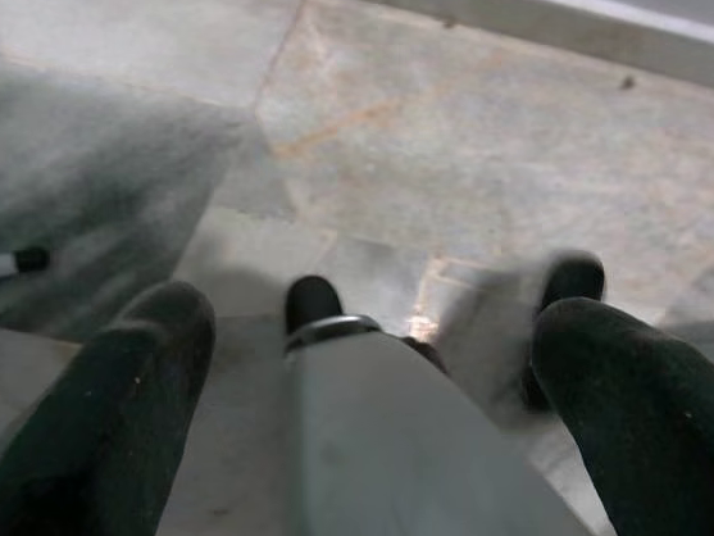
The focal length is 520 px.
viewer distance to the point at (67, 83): 0.598 m
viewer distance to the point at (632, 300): 0.644 m
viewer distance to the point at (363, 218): 0.621 m
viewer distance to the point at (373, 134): 0.623 m
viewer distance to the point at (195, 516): 0.600 m
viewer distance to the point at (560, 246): 0.639 m
